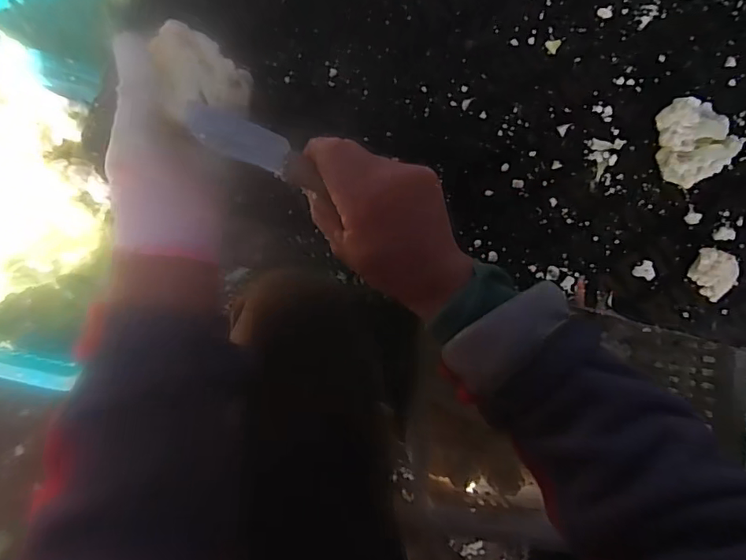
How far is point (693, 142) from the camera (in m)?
0.457
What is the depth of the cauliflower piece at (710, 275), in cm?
46.9
